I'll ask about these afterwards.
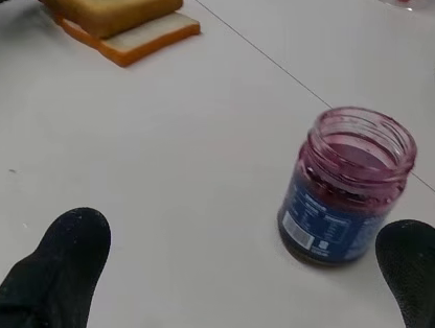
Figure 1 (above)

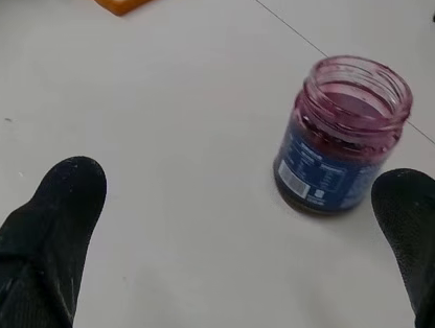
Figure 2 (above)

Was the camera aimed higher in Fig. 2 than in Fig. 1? no
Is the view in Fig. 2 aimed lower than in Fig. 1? yes
